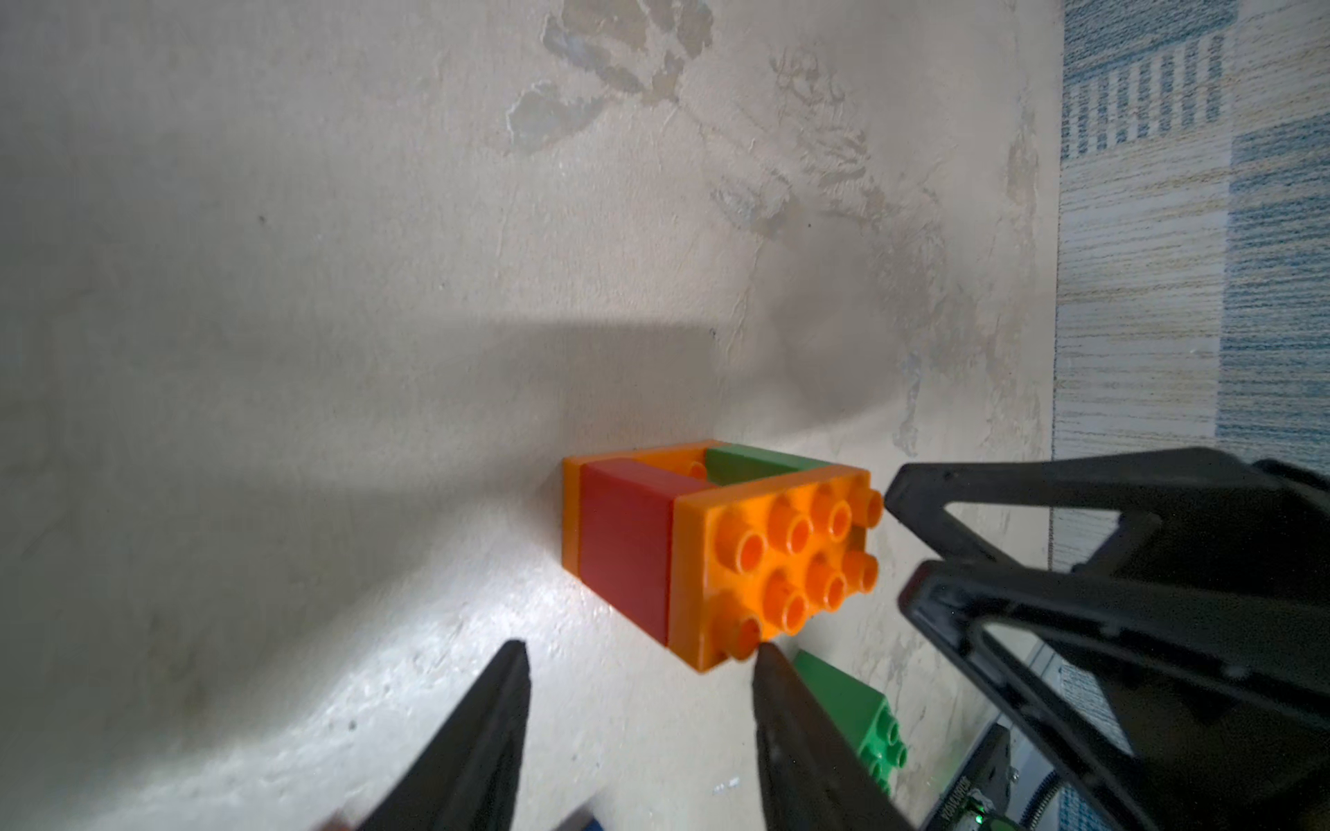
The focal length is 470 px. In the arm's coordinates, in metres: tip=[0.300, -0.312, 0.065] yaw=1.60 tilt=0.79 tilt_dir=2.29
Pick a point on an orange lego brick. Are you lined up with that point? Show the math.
Orange lego brick: at (769, 561)
Going straight down, the gripper lands at: (547, 596)
Offset right in the image ≈ 0.027 m
Offset up in the image ≈ 0.017 m
Image right, in the arm's axes = (cos(yaw), sin(yaw)) = (cos(1.60), sin(1.60)) = (-0.029, 1.000)
Image up, in the arm's axes = (-sin(yaw), cos(yaw)) = (-1.000, -0.029)
Move = offset right × image right + offset up × image up = 0.027 × (-0.029, 1.000) + 0.017 × (-1.000, -0.029) = (-0.018, 0.027) m
Target = tip + move = (0.300, -0.312) + (-0.018, 0.027) = (0.282, -0.285) m
Distance to move = √((-0.018)² + 0.027²) = 0.032 m
Lined up (within 0.02 m)? 0.032 ≥ 0.02, so no
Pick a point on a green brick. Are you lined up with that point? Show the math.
Green brick: at (736, 457)
Going straight down, the gripper lands at: (547, 596)
Offset right in the image ≈ 0.055 m
Offset up in the image ≈ 0.034 m
Image right, in the arm's axes = (cos(yaw), sin(yaw)) = (cos(1.60), sin(1.60)) = (-0.029, 1.000)
Image up, in the arm's axes = (-sin(yaw), cos(yaw)) = (-1.000, -0.029)
Move = offset right × image right + offset up × image up = 0.055 × (-0.029, 1.000) + 0.034 × (-1.000, -0.029) = (-0.036, 0.054) m
Target = tip + move = (0.300, -0.312) + (-0.036, 0.054) = (0.264, -0.258) m
Distance to move = √((-0.036)² + 0.054²) = 0.065 m
Lined up (within 0.02 m)? 0.065 ≥ 0.02, so no
